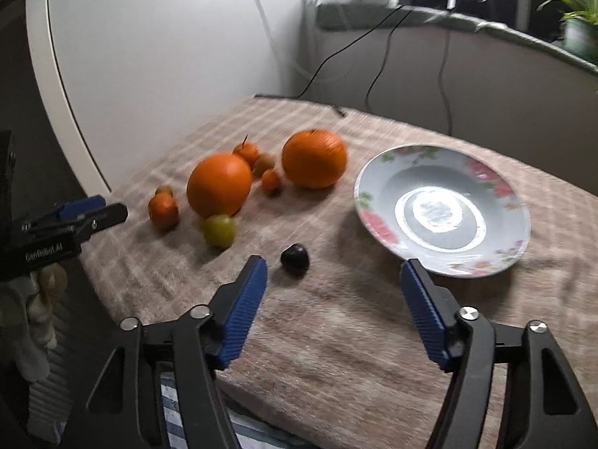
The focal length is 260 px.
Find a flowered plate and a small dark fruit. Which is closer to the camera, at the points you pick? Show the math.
Flowered plate: at (439, 208), depth ~ 25.3 cm
Small dark fruit: at (296, 257), depth ~ 20.1 cm
Compare the depths: 20.1 < 25.3
Closer: small dark fruit
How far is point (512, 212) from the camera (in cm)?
21.6
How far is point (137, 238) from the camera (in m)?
0.232
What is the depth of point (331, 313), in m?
0.181
